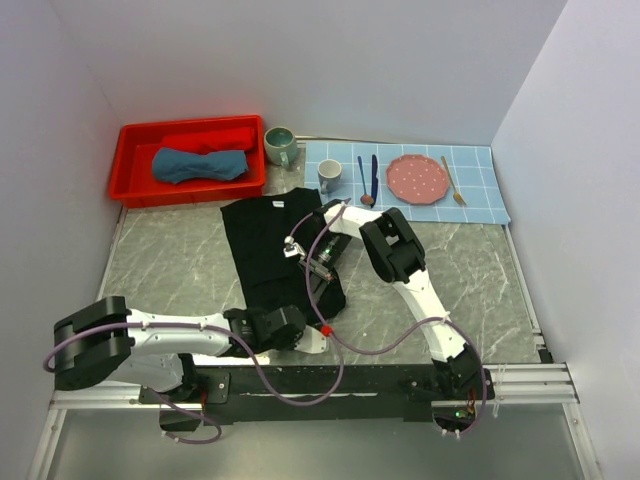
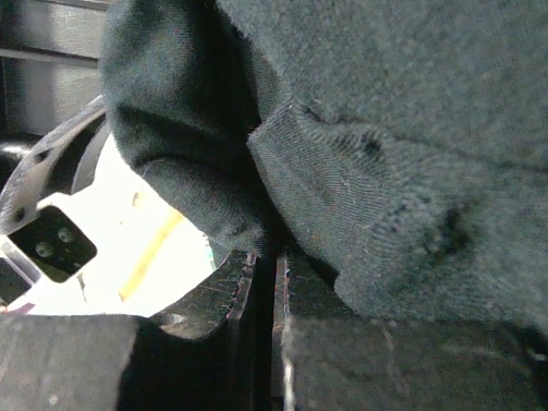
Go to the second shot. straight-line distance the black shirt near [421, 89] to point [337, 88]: 2 cm
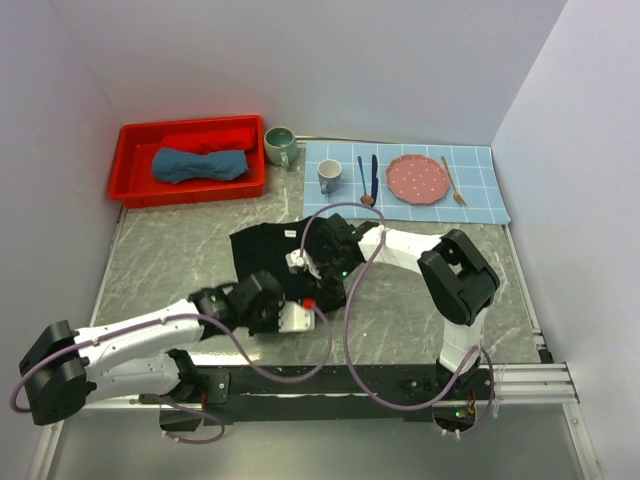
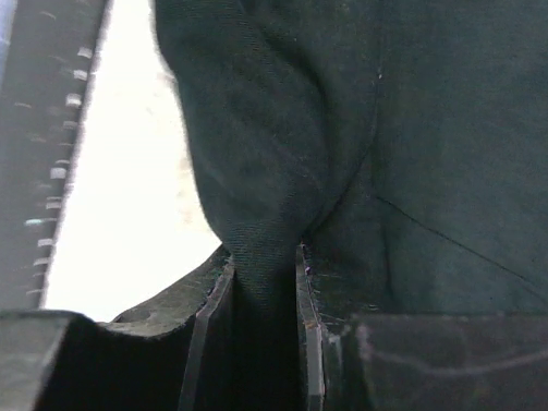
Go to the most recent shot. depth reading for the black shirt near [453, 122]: 15 cm
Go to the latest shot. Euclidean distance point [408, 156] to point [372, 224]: 3 cm
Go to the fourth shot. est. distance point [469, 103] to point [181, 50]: 10 cm
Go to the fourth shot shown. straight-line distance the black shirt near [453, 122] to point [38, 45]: 21 cm
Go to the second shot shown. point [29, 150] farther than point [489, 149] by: 13 cm
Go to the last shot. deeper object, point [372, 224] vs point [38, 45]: Point [38, 45]
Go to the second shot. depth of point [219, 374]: 6 cm
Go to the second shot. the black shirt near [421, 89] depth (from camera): 5 cm
